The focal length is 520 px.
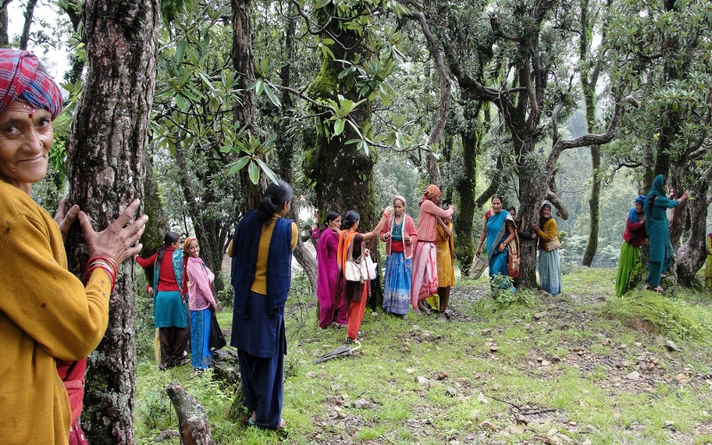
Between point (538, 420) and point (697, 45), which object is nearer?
point (538, 420)

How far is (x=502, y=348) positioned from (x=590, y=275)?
949cm

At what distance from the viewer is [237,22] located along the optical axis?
3846mm

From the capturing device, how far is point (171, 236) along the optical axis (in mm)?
7000

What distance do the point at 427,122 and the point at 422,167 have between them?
5.50ft

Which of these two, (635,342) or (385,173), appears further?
(385,173)

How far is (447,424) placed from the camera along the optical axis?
4523 millimetres

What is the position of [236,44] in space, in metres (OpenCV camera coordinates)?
(-0.88, -1.31, 3.84)

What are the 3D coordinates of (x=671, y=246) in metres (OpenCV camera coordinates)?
(5.33, 0.41, 8.81)

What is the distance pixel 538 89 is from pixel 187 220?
1388 centimetres

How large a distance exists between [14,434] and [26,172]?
782 millimetres

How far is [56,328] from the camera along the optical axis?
1521 millimetres

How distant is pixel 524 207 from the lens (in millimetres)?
9688

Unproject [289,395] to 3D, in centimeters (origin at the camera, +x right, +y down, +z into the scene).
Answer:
(-63, 165, 496)

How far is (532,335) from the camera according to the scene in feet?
24.2

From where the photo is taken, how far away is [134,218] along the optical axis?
2.16 m

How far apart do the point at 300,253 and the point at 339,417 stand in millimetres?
6950

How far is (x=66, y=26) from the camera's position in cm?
1148

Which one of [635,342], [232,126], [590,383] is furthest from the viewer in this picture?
[635,342]

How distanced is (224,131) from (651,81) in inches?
328

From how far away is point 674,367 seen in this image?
20.4 feet

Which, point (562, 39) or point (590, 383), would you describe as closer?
point (590, 383)

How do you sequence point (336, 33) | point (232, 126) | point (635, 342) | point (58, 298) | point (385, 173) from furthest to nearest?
point (385, 173), point (336, 33), point (635, 342), point (232, 126), point (58, 298)
